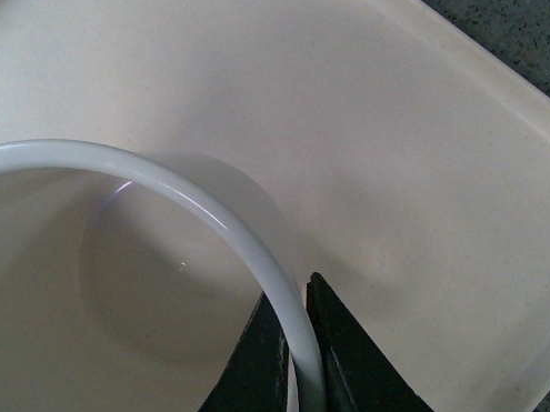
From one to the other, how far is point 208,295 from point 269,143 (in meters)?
0.07

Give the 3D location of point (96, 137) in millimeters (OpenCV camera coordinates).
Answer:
(-80, -31, 193)

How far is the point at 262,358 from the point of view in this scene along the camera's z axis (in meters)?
0.07

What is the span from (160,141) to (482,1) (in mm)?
155

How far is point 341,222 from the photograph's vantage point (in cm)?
19.1

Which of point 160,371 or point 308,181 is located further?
point 308,181

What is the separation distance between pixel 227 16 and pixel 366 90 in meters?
0.07

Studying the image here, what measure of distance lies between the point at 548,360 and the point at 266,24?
7.22 inches

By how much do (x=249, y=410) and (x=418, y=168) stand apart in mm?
151

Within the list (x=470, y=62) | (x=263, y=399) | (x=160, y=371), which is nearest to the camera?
(x=263, y=399)

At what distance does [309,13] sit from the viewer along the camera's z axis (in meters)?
0.19

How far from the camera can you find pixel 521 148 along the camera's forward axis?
0.19 metres

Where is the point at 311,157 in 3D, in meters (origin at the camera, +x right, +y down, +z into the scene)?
(0.016, -0.021, 0.192)

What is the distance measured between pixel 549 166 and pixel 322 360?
163 millimetres

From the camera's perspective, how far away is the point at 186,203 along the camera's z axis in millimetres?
72

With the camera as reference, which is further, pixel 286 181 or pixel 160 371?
pixel 286 181

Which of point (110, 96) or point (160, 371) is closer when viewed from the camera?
point (160, 371)

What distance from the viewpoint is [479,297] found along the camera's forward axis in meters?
0.19

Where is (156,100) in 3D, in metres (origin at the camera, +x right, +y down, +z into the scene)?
(-0.053, -0.047, 0.193)

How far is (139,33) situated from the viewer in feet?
0.63

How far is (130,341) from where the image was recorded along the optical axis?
0.542ft

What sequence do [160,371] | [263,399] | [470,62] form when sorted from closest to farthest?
[263,399] → [160,371] → [470,62]

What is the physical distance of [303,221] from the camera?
0.19 m
